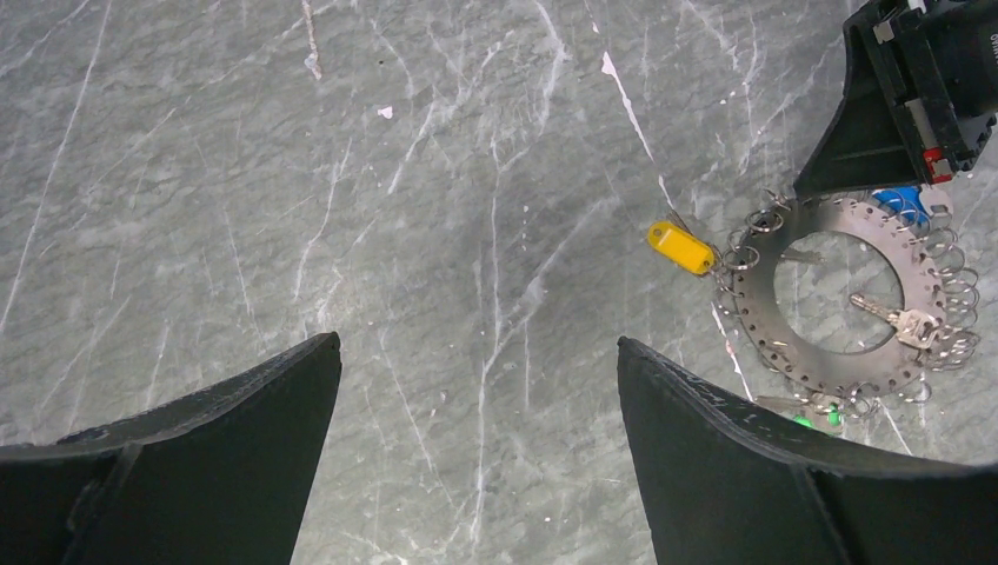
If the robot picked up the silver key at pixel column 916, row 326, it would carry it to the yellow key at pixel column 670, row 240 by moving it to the left in the frame.
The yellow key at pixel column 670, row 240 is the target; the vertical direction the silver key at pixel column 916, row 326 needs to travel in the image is up.
